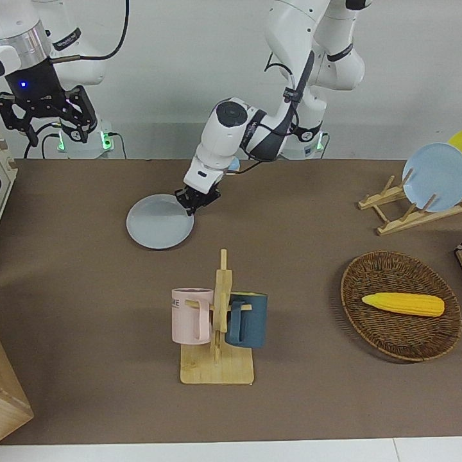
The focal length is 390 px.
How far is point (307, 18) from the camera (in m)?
0.815
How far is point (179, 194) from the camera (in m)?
1.020
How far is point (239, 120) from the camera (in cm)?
82.6
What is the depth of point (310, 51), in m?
0.852
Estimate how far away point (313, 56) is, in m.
0.854
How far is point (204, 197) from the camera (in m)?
1.035
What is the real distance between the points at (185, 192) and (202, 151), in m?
0.148
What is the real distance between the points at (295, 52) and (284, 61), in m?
0.029
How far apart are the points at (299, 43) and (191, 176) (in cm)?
36.3
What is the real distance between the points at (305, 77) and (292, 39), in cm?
8.4
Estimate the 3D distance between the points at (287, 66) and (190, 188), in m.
0.361
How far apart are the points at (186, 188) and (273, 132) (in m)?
0.263
